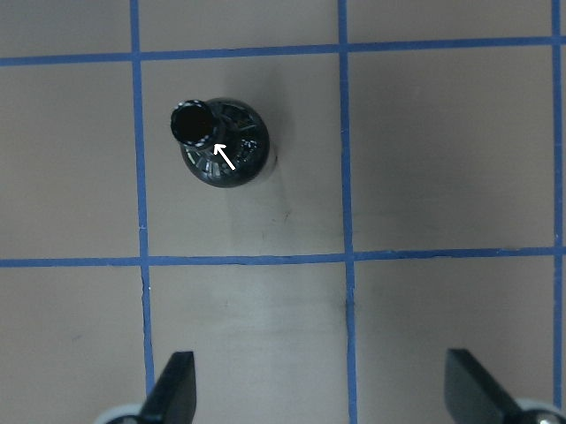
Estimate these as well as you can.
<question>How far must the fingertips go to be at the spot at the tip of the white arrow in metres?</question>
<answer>0.137 m</answer>
